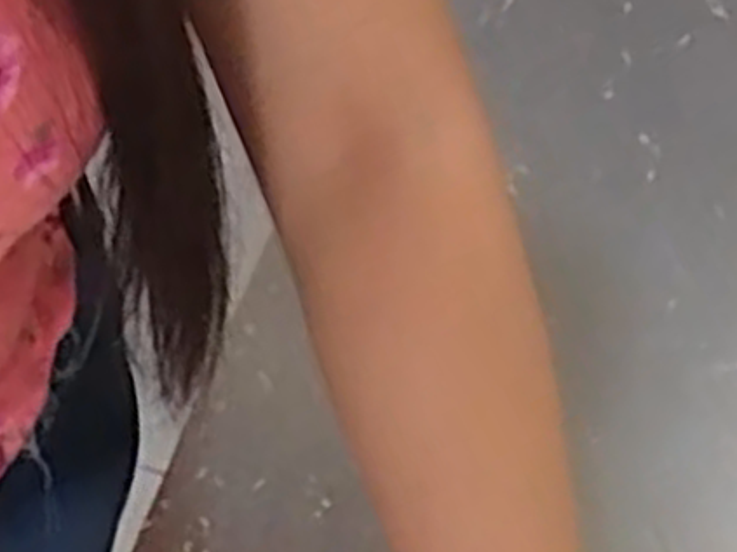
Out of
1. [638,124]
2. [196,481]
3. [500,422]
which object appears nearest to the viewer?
[500,422]

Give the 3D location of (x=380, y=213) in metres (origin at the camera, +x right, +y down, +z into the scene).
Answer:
(0.003, -0.017, 0.341)

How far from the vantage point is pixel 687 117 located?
0.619 m

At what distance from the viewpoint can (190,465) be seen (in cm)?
51.5

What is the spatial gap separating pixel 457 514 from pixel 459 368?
0.132 ft

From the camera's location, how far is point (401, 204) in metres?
0.339

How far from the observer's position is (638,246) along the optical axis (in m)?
0.582

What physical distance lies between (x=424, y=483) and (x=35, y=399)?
15.8 cm

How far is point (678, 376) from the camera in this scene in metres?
0.549

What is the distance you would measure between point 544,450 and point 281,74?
4.89 inches

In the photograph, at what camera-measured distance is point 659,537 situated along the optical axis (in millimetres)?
518

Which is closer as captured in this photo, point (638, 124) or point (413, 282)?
point (413, 282)

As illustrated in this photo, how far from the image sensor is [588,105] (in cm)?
62.0

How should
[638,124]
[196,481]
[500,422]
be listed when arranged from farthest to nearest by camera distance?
[638,124] > [196,481] > [500,422]

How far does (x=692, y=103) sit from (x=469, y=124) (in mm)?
316

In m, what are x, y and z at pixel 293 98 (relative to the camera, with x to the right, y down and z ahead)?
(-0.020, -0.047, 0.333)

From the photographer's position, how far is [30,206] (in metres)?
0.271

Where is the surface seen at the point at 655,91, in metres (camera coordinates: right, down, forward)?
(0.144, -0.092, 0.624)

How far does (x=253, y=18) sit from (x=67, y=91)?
6.7 centimetres

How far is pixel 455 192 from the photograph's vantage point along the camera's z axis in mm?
339

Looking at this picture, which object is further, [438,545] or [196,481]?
[196,481]

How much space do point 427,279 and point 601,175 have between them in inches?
11.10

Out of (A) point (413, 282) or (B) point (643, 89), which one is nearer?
(A) point (413, 282)
